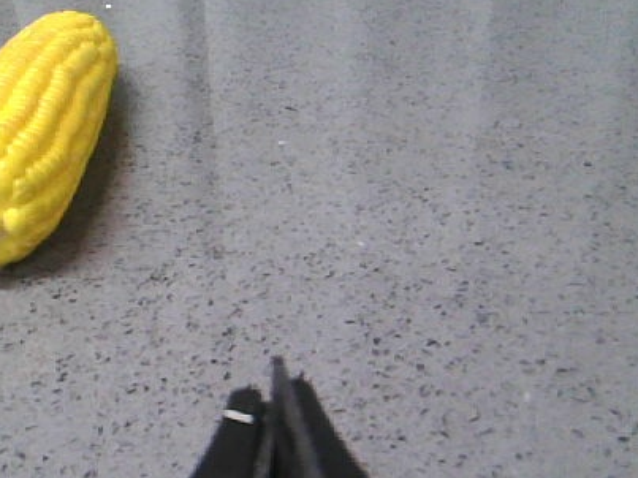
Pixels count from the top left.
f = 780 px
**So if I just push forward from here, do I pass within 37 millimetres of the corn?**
No

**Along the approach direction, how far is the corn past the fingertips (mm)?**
Roughly 135 millimetres

